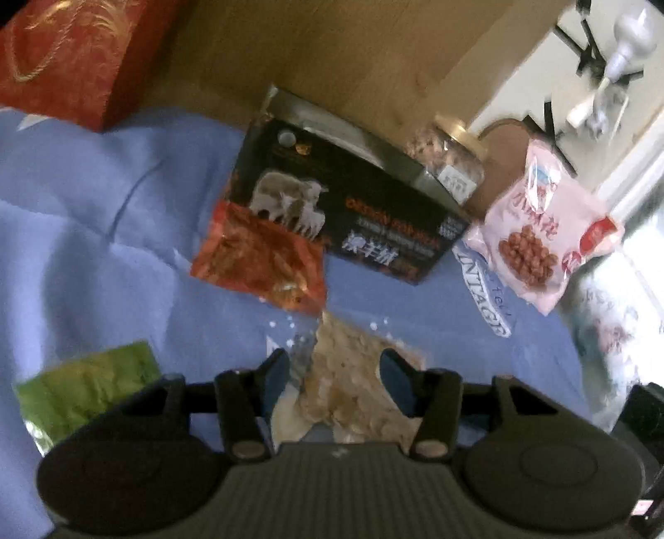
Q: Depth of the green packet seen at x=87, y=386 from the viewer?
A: 9.0 cm.
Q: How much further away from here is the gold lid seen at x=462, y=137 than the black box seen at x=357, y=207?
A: 10.3 cm.
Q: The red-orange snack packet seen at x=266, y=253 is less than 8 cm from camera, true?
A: No.
